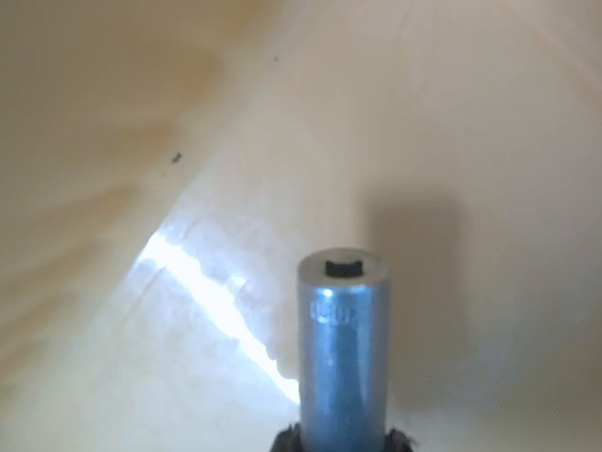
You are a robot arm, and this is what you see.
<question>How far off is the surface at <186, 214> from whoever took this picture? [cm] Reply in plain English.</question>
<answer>It's 10.1 centimeters away.</answer>
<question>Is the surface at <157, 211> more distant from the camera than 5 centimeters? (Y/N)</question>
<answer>Y</answer>
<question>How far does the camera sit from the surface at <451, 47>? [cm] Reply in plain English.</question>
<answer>I'd estimate 8.3 centimeters.</answer>
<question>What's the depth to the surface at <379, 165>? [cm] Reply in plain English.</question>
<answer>Depth: 9.2 centimeters.</answer>
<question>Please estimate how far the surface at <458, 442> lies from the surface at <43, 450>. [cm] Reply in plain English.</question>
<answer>My estimate is 10.9 centimeters.</answer>
